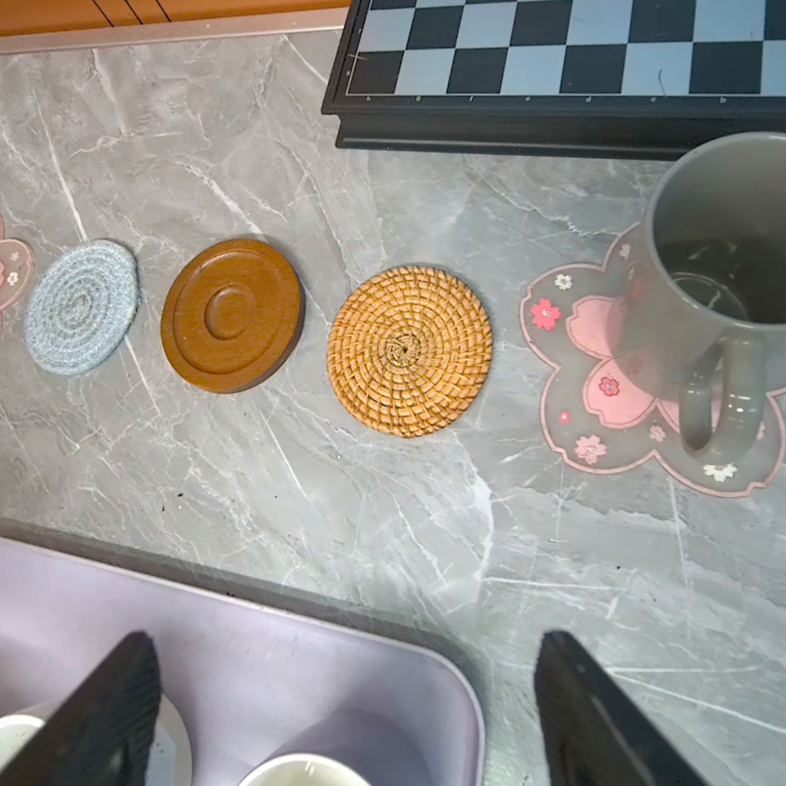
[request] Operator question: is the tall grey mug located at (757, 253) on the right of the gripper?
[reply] yes
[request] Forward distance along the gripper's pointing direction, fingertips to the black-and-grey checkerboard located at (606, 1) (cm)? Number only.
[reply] 34
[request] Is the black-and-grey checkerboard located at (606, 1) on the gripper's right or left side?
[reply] right
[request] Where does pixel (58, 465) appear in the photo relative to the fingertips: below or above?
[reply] above
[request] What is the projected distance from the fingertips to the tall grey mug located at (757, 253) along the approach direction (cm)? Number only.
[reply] 19
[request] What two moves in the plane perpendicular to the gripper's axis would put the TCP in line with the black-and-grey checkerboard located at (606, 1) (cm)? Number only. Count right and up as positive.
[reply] [17, 11]
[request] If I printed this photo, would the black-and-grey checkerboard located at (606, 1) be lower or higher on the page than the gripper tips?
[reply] higher
